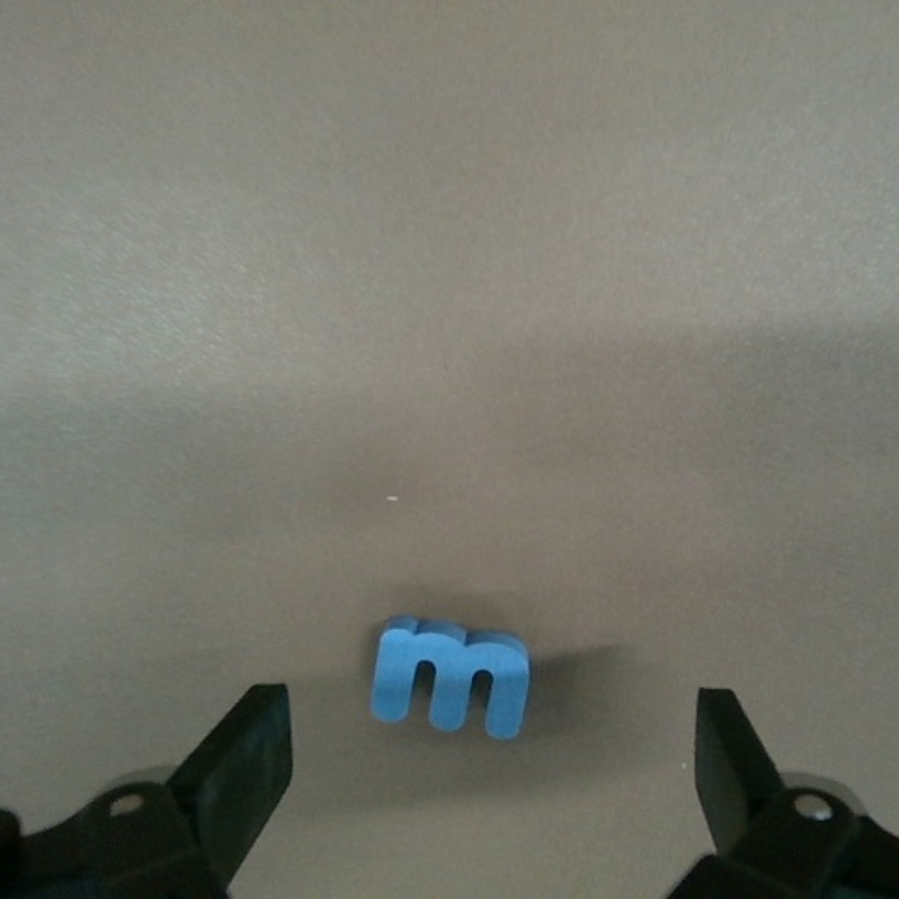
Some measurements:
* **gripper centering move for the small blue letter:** Left 0.008 metres and up 0.016 metres
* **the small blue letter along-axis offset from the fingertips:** 0.007 metres
